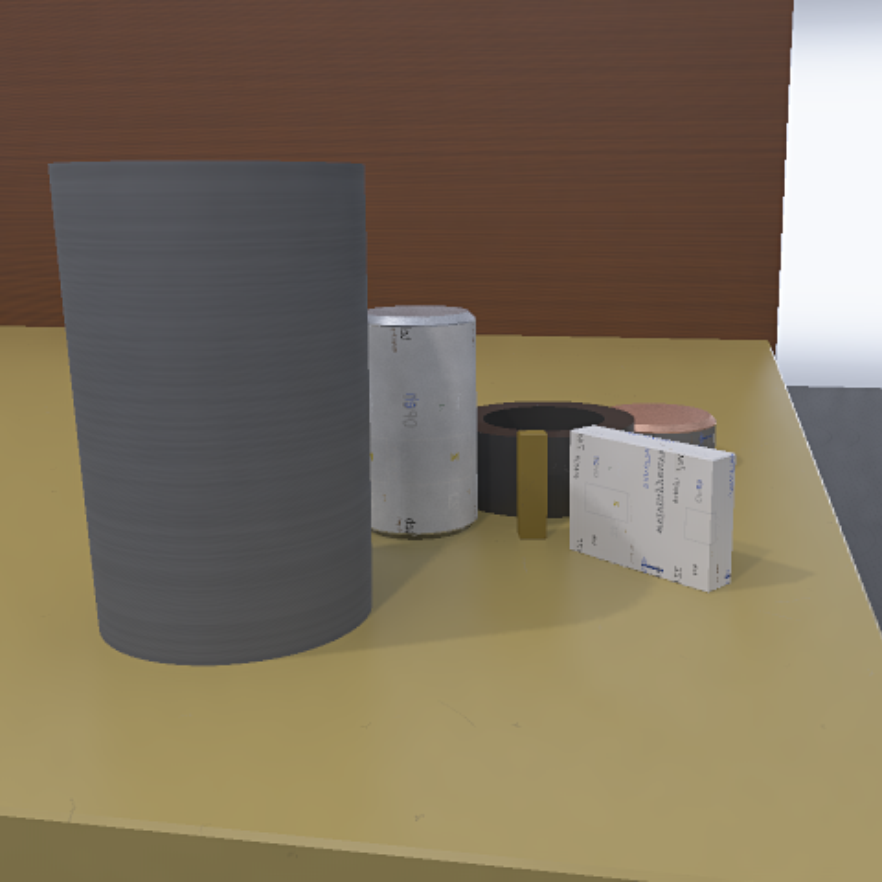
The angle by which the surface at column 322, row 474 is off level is 89°.
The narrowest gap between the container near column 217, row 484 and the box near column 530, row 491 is 10.3 cm.
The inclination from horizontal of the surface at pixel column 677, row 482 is 90°.
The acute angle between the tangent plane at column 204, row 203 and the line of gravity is 0°.
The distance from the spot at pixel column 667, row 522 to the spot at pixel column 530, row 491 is 9.3 cm.
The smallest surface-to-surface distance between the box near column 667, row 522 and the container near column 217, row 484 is 11.5 cm.
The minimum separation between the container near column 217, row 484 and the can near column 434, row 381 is 5.5 cm.
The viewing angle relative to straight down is 77°.
